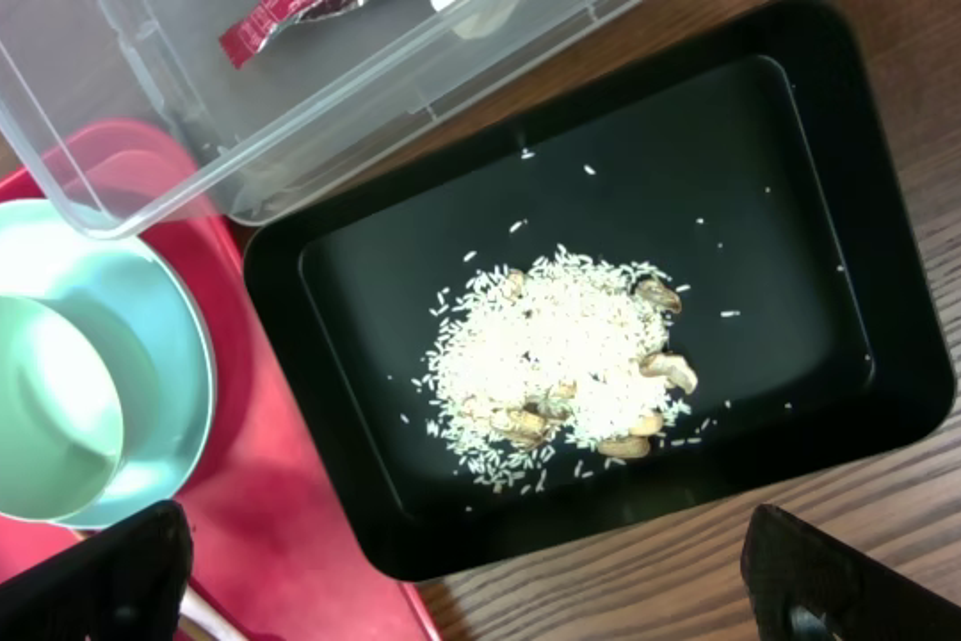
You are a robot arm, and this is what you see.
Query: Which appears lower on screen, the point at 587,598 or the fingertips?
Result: The point at 587,598
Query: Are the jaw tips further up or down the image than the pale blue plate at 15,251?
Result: Down
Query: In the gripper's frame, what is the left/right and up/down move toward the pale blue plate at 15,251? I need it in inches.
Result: Left 10 in / down 1 in
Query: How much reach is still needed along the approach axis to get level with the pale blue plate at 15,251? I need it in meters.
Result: 0.23 m
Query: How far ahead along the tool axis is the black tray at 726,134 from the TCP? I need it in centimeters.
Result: 20 cm
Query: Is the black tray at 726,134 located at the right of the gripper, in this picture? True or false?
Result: True
